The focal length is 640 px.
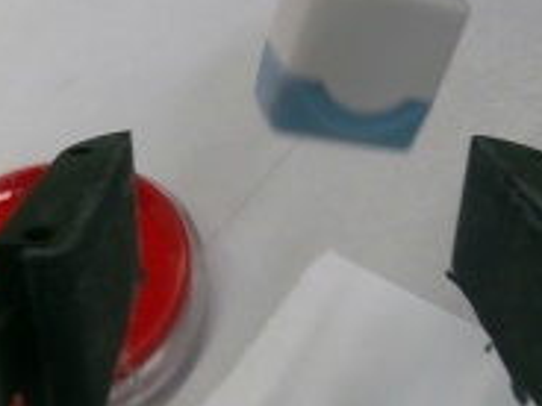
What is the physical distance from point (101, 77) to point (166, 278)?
10.3 centimetres

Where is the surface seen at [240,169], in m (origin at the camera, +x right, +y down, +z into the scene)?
(-0.010, -0.011, 0.208)

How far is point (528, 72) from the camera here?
0.239 m

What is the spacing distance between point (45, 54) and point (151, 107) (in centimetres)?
5.4

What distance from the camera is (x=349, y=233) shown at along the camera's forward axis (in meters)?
0.191

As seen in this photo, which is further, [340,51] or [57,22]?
[57,22]

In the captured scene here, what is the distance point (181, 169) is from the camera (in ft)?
0.683

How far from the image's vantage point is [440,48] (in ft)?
0.305

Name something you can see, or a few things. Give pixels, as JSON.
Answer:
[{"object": "red dish", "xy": [148, 260]}]

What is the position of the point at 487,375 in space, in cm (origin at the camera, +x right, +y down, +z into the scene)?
(5.5, 4.4, 16.2)

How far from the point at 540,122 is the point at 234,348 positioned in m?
0.133

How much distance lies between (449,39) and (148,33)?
7.21 inches

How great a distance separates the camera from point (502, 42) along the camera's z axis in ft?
0.819

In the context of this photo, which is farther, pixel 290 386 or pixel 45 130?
pixel 45 130

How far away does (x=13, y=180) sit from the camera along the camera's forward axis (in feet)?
0.604

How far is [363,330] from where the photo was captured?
17.0cm

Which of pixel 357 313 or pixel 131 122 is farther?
pixel 131 122

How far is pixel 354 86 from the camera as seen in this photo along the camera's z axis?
3.75 inches
